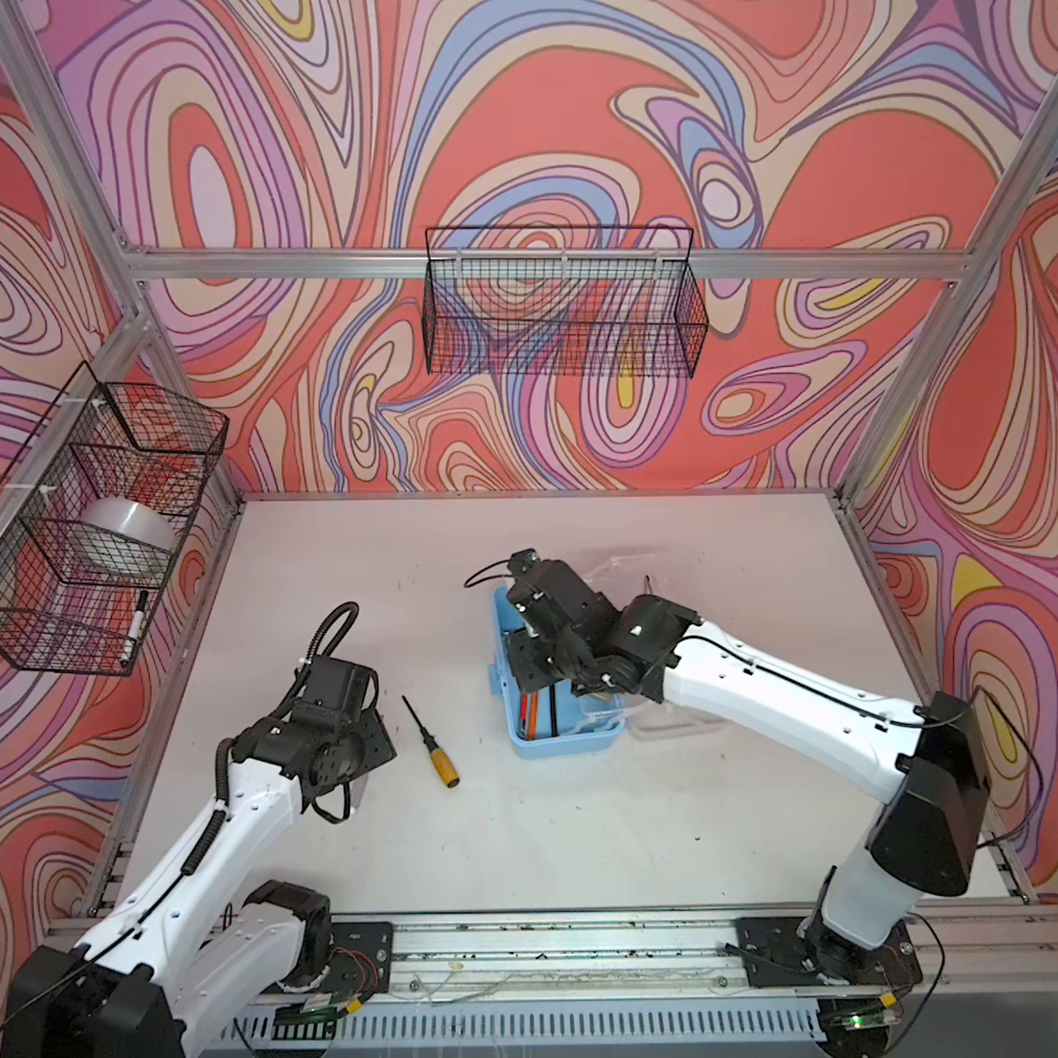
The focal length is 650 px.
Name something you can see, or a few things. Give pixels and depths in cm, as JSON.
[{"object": "yellow handled screwdriver", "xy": [446, 771], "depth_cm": 88.1}]
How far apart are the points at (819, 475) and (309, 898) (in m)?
1.142
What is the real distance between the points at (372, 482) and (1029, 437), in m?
1.032
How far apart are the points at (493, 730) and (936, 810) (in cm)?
59.7
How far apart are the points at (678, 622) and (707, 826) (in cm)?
44.4
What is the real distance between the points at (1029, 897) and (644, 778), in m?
0.509
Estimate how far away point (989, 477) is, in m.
0.911
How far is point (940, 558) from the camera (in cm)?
101.5
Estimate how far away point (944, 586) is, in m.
1.004
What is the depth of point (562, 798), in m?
0.872
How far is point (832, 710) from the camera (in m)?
0.474
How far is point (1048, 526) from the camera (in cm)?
80.6
